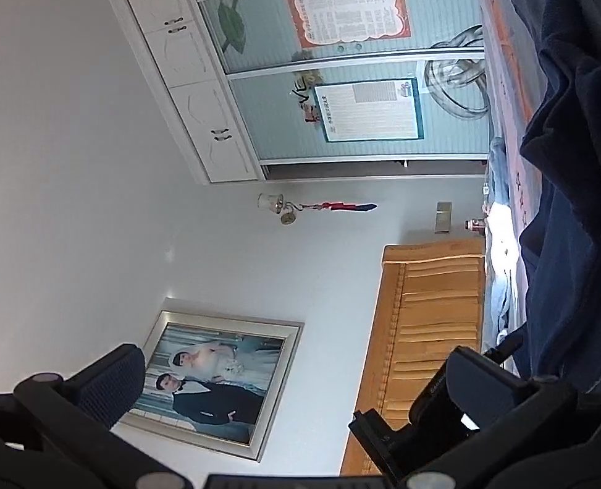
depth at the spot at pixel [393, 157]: 2.90 meters
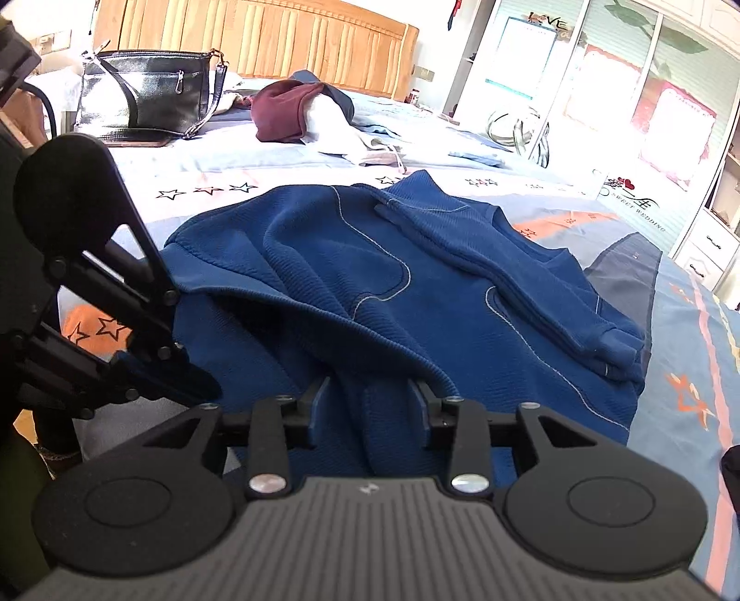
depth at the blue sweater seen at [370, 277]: 0.30 meters
